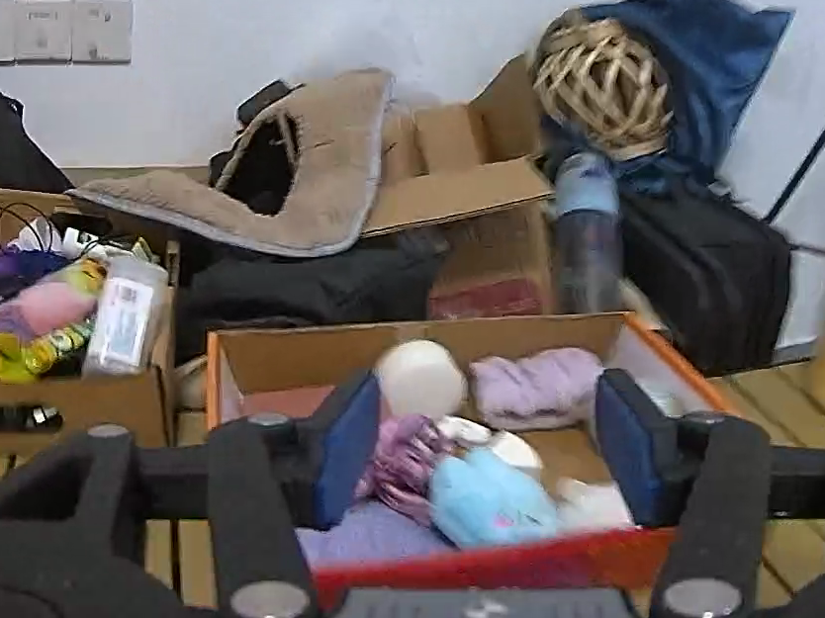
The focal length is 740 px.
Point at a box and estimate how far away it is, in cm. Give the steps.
Pixel: (501, 265)
Edges: (379, 190), (549, 186)
Size in the image = sqrt((549 - 379)**2 + (190 - 186)**2) = 170 px
Real size ~ 16.4 cm
Distance from the camera = focal length * real size / size in the image = 740 * 16.4 / 170 = 71.4 cm
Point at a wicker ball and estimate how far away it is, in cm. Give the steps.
Pixel: (599, 82)
Edges: (541, 40), (669, 126)
Size in the image = sqrt((669 - 541)**2 + (126 - 40)**2) = 154 px
Real size ~ 22.0 cm
Distance from the camera = focal length * real size / size in the image = 740 * 22.0 / 154 = 105.7 cm
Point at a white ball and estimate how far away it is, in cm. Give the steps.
Pixel: (418, 373)
Edges: (405, 342), (438, 419)
Size in the image = sqrt((438 - 405)**2 + (419 - 342)**2) = 84 px
Real size ~ 6.0 cm
Distance from the camera = focal length * real size / size in the image = 740 * 6.0 / 84 = 52.9 cm
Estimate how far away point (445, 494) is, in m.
0.389
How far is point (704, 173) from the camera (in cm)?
103.0
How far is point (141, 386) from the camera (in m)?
0.430
